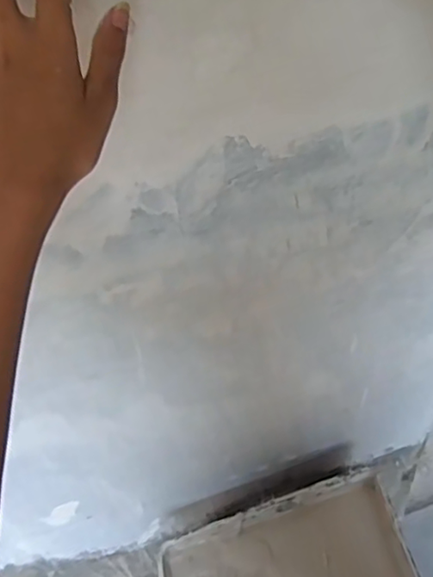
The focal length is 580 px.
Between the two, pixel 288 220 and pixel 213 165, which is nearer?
pixel 213 165

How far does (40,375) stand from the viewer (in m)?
0.662

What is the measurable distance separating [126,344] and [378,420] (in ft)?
1.659

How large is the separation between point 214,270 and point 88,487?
44.6cm

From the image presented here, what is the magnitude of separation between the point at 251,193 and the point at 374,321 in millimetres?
296

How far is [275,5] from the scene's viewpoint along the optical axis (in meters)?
0.396

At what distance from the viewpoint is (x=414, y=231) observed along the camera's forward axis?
0.612 metres

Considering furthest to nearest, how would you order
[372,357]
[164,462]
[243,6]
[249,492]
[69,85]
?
[249,492]
[164,462]
[372,357]
[243,6]
[69,85]

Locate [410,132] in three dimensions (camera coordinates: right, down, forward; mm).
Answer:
(179, -144, 508)

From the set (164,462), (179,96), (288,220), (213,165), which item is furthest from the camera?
(164,462)

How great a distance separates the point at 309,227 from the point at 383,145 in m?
0.114

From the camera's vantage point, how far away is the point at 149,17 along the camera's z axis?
0.384 meters

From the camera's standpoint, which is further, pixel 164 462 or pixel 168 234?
pixel 164 462

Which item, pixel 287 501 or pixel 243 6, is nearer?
pixel 243 6

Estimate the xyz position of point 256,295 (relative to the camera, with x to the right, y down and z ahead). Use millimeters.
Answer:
(45, 6, 647)

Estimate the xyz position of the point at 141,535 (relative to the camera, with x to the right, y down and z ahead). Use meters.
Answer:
(-0.113, 0.386, 1.033)

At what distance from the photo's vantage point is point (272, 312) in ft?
2.238

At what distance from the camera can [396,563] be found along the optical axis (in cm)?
89.2

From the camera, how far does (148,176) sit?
0.493m

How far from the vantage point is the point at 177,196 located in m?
0.515

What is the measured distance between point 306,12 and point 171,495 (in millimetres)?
771

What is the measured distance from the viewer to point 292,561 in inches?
36.35

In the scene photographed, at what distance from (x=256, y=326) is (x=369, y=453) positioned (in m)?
0.492
